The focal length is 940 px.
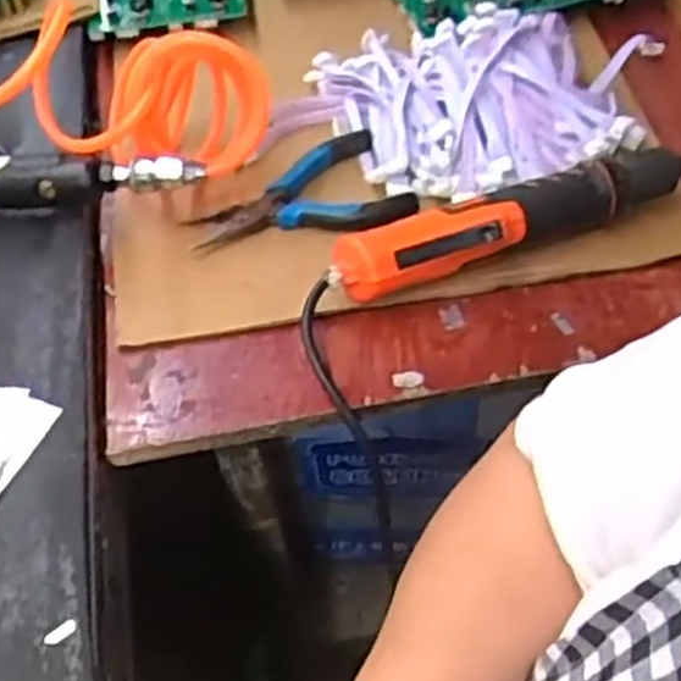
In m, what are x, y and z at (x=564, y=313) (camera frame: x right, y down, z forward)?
(0.141, -0.017, 0.599)

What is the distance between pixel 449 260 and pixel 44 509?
0.914ft

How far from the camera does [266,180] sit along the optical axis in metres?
0.70

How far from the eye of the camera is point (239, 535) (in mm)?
1031

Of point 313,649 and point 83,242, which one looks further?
point 313,649

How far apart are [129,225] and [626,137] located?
0.36 metres

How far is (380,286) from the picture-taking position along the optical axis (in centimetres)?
57.8

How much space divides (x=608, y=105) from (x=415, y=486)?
0.47 m

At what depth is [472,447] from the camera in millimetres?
957

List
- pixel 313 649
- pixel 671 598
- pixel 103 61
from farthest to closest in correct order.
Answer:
pixel 313 649, pixel 103 61, pixel 671 598

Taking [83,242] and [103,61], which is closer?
[83,242]

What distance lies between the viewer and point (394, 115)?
2.326ft

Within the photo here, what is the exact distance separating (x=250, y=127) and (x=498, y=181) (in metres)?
0.17

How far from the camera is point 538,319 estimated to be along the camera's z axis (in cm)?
59.6

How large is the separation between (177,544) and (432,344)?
0.54m

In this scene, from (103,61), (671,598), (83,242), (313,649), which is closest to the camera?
(671,598)

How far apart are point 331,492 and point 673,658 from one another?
77.1 cm

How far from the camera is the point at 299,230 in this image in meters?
0.64

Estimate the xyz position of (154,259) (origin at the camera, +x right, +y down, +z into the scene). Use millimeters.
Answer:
(-124, -54, 631)

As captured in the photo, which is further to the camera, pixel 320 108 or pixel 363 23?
pixel 363 23

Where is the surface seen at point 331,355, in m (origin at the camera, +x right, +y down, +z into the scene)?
(-0.006, 0.009, 0.579)

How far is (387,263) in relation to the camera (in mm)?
569

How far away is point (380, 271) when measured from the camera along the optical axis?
1.871ft
